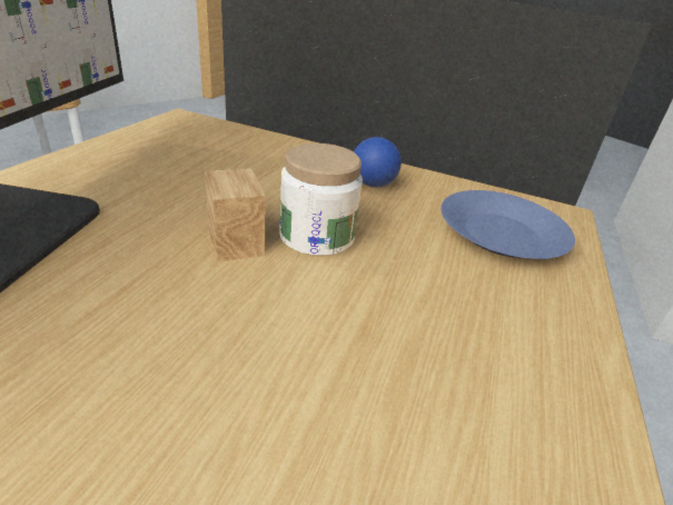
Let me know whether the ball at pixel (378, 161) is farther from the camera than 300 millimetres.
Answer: Yes
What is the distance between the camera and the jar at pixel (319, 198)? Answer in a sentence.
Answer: The estimated depth of the jar at pixel (319, 198) from the camera is 416 millimetres.
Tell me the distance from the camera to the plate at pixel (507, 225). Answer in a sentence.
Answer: The depth of the plate at pixel (507, 225) is 545 millimetres.
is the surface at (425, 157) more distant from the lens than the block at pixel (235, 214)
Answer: Yes
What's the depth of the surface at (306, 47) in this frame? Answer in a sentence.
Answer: The z-distance from the camera to the surface at (306, 47) is 815 millimetres.
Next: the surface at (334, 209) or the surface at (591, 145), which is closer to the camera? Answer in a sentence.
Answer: Checking the surface at (334, 209) against the surface at (591, 145), the one with less depth is the surface at (334, 209).
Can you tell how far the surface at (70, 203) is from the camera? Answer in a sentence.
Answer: The distance between the lens and the surface at (70, 203) is 483 millimetres.
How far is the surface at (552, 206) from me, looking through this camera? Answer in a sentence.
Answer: The camera is separated from the surface at (552, 206) by 613 millimetres.
